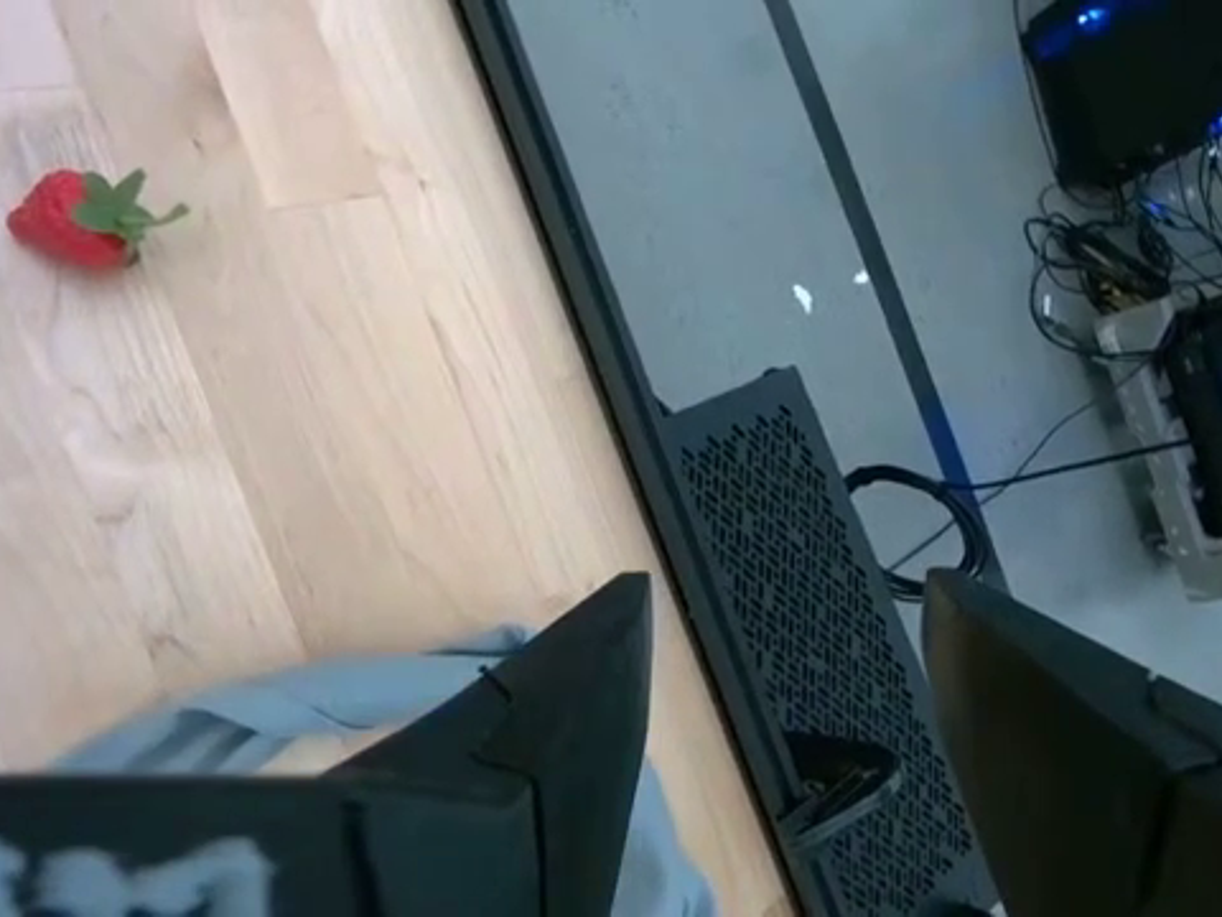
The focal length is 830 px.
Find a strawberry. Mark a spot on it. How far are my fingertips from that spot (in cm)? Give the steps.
Where the fingertips would meet: pixel (782, 604), depth ≈ 10.9 cm
Strawberry: pixel (82, 220), depth ≈ 28.3 cm
Ahead = object depth - fingertip depth = 28.3 - 10.9 = 17.4 cm
Right of the fingertips ≈ -22.6 cm
Down from the fingertips ≈ -10.3 cm
Total distance = √(ahead² + right² + down²) = √(17.4² + (-22.6)² + (-10.3)²) = 30.3 cm
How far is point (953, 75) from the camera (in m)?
2.048
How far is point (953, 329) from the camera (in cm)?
187.4
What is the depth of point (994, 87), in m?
2.126
